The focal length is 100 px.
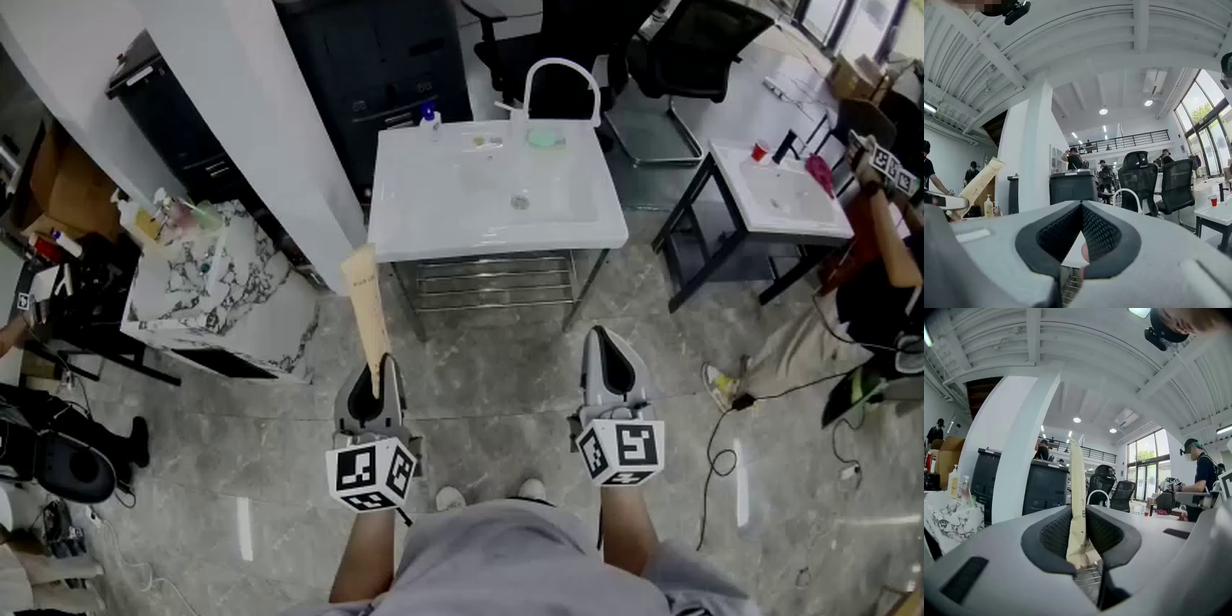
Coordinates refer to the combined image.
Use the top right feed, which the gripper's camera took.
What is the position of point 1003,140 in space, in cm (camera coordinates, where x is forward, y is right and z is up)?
(154.9, -126.9, 22.5)

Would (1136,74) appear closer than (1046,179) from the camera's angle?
No

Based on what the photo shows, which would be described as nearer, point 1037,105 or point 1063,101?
point 1037,105

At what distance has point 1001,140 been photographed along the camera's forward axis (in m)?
1.548

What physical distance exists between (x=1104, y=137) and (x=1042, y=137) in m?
6.034

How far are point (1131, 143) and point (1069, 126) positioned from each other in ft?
13.107

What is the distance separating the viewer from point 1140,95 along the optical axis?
462.9 cm

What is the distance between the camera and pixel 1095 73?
1225mm

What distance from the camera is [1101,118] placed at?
6144mm

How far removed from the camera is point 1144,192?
36.64 inches

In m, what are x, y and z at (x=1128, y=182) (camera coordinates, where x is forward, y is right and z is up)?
(0.950, 0.497, -0.291)

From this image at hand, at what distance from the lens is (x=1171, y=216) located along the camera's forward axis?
95.9 cm

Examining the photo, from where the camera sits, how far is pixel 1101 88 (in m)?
4.615

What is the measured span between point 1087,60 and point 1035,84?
0.799 metres

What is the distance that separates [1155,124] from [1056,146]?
611.6cm

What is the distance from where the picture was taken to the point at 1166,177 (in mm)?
943

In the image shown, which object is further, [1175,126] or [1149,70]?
[1175,126]
